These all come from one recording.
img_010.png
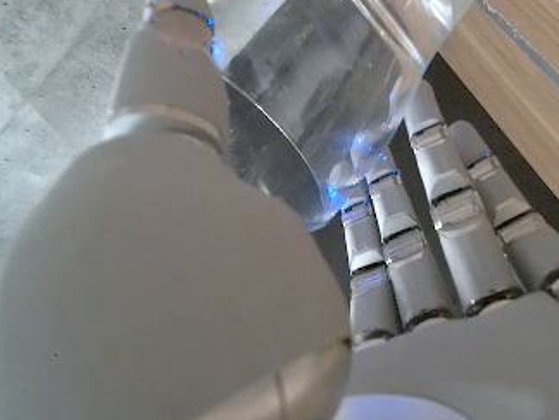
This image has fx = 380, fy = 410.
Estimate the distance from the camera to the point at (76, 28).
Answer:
It's 0.966 meters away.
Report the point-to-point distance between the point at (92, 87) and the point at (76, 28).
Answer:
0.137 meters
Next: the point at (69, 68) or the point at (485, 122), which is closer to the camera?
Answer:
I'd say the point at (485, 122).
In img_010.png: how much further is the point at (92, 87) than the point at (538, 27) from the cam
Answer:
It's 0.843 meters farther away.
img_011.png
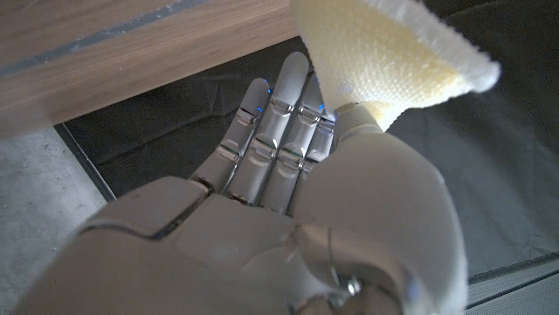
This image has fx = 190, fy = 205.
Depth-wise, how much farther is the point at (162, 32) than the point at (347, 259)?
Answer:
Roughly 0.203 meters farther from the camera.
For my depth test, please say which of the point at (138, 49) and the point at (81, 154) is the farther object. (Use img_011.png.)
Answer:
My answer is the point at (81, 154).
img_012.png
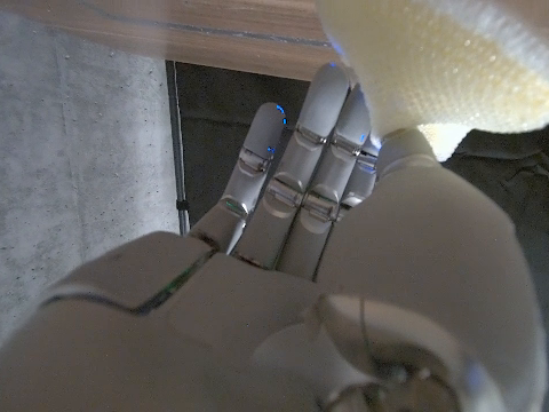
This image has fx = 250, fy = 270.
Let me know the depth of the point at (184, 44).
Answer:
The camera is 0.407 meters from the point at (184, 44).
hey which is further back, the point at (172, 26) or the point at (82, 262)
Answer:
My answer is the point at (82, 262).
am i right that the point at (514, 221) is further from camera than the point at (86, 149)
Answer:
No
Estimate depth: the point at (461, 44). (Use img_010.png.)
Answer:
Estimated at 0.432 meters.
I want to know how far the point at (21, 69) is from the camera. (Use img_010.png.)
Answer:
1.001 meters.
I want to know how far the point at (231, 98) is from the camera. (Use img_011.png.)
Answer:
The camera is 0.485 meters from the point at (231, 98).
